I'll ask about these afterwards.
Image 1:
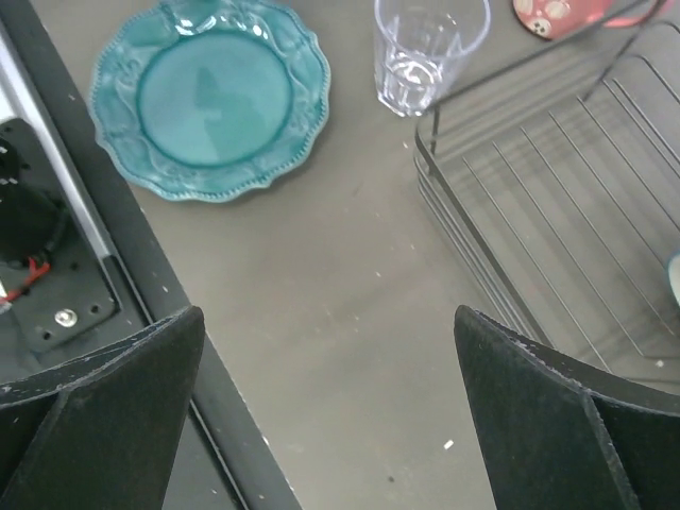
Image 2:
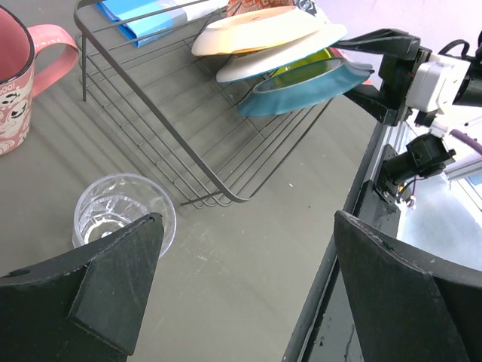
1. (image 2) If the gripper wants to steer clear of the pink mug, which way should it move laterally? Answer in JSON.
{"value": "right"}
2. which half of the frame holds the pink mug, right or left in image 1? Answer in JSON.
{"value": "right"}
